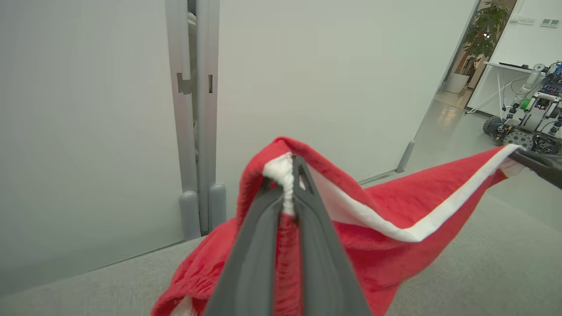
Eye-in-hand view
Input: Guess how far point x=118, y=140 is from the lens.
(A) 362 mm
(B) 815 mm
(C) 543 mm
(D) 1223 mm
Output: (A) 362 mm
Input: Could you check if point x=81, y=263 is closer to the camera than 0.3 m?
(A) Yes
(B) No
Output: (B) No
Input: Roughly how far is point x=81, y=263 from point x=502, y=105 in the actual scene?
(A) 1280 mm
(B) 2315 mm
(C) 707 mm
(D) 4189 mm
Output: (D) 4189 mm
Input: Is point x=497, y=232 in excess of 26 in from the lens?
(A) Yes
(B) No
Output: (B) No
